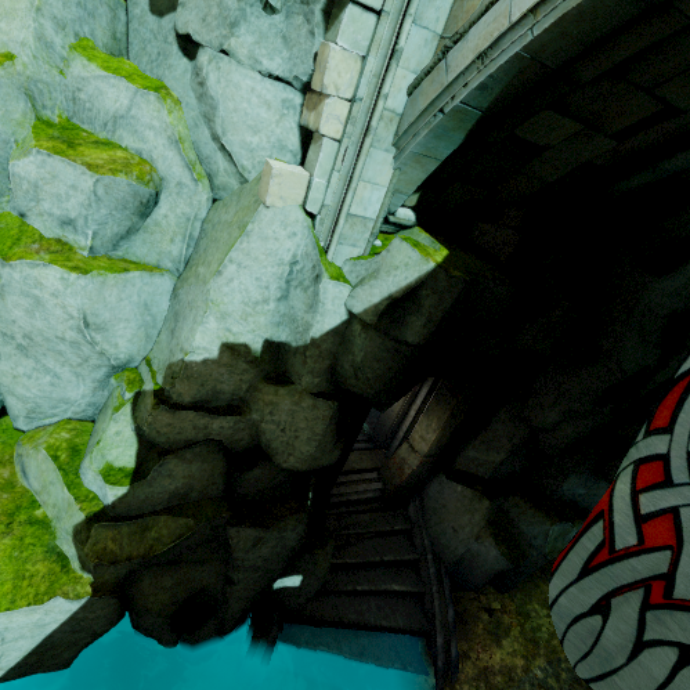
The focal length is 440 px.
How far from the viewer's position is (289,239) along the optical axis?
5710 mm

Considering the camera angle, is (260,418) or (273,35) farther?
(260,418)

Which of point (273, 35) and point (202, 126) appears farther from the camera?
point (202, 126)

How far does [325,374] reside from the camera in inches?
251

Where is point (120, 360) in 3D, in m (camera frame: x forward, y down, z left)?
(6.41, 0.24, 3.36)

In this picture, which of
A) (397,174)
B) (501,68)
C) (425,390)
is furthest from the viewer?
(425,390)

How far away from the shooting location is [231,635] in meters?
8.46

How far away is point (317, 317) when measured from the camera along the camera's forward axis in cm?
597

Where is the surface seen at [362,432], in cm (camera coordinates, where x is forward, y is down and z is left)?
(1229, 246, -46)

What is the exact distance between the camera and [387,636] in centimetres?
936

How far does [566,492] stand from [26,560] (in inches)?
409

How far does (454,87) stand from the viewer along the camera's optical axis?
4.68 m

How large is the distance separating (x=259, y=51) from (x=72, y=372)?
5.05 m

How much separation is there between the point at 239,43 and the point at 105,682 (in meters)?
10.3

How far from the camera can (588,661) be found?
150 inches

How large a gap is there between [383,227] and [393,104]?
1716 millimetres

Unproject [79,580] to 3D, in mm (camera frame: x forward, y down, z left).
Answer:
(5946, 3387, 3831)

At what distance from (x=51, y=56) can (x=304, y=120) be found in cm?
357

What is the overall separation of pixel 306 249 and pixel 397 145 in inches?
63.8

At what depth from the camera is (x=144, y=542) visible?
6.23 metres

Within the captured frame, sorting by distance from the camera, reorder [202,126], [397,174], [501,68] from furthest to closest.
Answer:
1. [202,126]
2. [397,174]
3. [501,68]

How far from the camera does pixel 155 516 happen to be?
629 cm

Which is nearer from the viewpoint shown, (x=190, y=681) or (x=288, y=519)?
(x=288, y=519)
